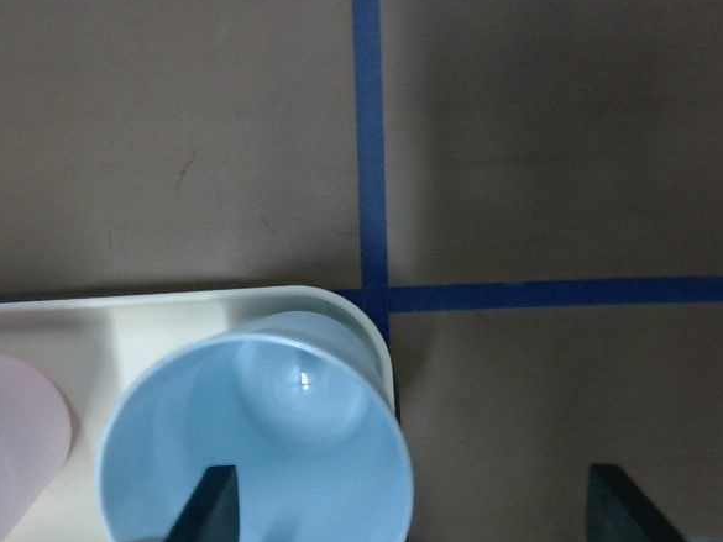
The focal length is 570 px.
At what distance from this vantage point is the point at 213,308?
0.22 meters

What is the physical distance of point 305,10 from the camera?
20.5 cm

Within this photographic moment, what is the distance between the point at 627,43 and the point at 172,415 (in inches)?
7.85

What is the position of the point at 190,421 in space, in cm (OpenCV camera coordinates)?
(-5.5, 4.9, 18.8)

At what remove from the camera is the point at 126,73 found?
210 millimetres

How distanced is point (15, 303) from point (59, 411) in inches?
1.74

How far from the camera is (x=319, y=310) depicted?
21.4cm

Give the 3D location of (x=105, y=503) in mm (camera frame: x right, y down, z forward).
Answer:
(-64, 58, 145)

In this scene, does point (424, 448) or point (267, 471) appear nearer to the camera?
point (267, 471)

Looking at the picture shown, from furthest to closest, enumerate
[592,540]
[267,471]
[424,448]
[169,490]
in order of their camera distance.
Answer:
[424,448]
[267,471]
[169,490]
[592,540]

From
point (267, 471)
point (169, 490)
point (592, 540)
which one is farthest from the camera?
point (267, 471)

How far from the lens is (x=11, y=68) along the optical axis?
0.21m

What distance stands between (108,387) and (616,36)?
9.06 inches

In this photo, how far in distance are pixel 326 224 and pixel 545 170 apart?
0.272 feet

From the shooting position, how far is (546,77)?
8.06 inches

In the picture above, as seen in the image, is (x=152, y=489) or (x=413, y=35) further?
(x=413, y=35)

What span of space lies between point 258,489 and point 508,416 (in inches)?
3.82

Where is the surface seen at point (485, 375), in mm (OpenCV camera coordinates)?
(47, 40, 219)

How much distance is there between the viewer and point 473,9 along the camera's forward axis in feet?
0.67

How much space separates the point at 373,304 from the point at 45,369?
130mm

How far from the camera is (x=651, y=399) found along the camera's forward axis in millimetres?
218

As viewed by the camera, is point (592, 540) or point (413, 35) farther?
point (413, 35)

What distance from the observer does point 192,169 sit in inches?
8.41
